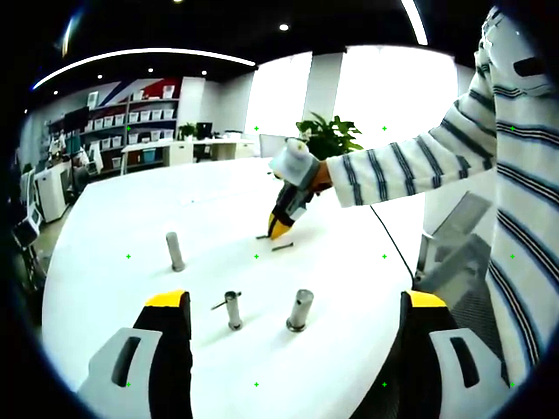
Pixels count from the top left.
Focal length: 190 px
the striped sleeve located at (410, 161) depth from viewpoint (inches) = 10.7
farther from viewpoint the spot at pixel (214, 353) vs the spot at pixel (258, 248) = spot at pixel (258, 248)
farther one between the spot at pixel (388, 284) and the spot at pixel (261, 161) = spot at pixel (261, 161)
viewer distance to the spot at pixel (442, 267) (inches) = 9.8
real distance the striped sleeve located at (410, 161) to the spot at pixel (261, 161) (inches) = 44.6
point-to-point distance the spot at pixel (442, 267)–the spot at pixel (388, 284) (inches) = 4.5
